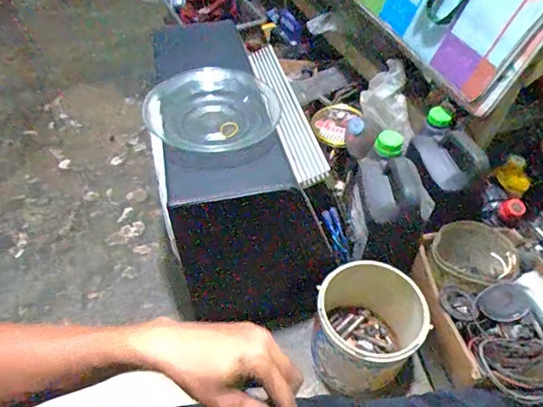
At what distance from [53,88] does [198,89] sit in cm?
100.6

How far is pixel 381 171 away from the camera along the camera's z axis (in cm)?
78.2

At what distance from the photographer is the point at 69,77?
4.536 ft

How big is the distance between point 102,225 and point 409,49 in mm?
839

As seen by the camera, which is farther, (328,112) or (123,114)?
(123,114)

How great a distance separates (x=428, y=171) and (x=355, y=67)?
0.49 metres

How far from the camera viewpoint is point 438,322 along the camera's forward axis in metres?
0.67

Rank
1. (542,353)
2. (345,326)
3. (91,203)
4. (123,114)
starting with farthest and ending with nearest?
1. (123,114)
2. (91,203)
3. (345,326)
4. (542,353)

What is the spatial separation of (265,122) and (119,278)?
55.4cm

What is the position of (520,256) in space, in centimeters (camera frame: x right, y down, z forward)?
(44.9, 9.5, 73.3)

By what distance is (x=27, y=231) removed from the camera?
1.01 meters

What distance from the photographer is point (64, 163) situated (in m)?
1.18

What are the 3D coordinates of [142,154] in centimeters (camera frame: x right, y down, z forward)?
(-39.3, -15.0, 122.9)

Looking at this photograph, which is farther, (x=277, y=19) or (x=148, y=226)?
(x=277, y=19)

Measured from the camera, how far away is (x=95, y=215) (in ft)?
3.50

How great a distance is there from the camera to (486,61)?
70.8 cm

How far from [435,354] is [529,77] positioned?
0.51 m

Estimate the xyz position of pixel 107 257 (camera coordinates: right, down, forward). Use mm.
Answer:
(-396, 130, 976)

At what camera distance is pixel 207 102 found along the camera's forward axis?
68.2 centimetres

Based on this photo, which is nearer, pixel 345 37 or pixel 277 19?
pixel 345 37

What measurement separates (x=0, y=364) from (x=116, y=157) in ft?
3.04

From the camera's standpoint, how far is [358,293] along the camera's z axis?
33.71 inches

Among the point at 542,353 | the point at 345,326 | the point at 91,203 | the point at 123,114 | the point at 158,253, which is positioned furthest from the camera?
the point at 123,114
